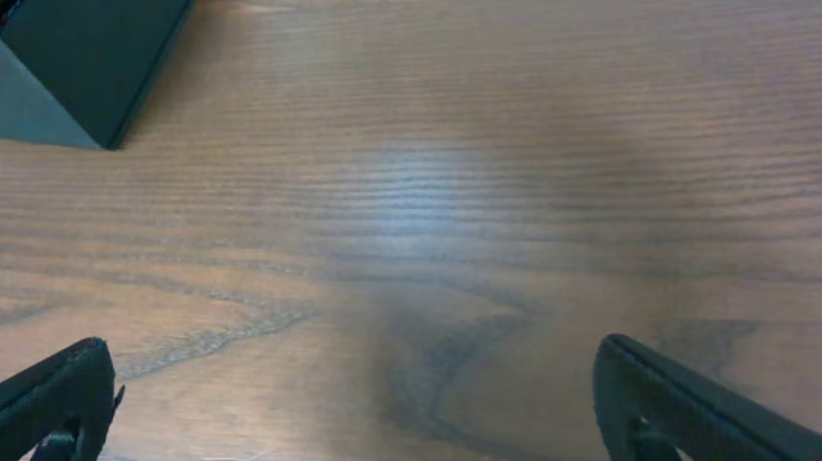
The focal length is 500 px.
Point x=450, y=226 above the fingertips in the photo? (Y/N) Y.
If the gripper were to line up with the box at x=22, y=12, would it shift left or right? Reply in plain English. Relative to the gripper, the box at x=22, y=12 is on the left.
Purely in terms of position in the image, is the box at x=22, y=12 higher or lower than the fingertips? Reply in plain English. In the image, the box at x=22, y=12 appears higher than the fingertips.
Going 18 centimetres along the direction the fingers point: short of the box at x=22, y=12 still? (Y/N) N
